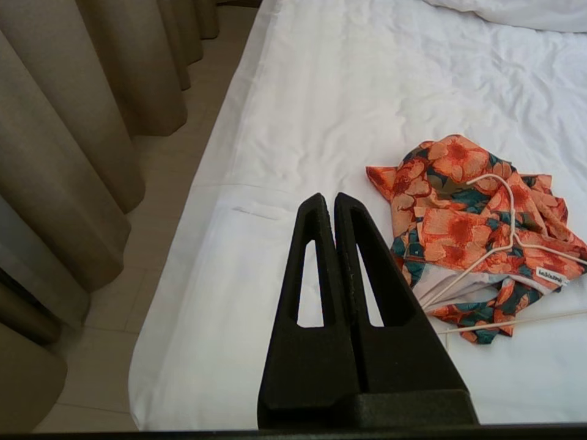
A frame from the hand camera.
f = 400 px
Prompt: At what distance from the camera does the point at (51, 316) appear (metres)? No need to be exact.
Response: 1.15 metres

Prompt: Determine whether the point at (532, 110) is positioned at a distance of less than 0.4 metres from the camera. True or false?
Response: False

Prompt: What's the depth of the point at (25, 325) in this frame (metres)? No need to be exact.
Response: 1.04 metres

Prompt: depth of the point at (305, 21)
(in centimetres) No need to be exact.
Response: 95 centimetres

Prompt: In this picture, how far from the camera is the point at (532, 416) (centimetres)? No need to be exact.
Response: 49 centimetres

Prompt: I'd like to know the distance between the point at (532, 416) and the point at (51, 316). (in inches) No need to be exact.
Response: 47 inches

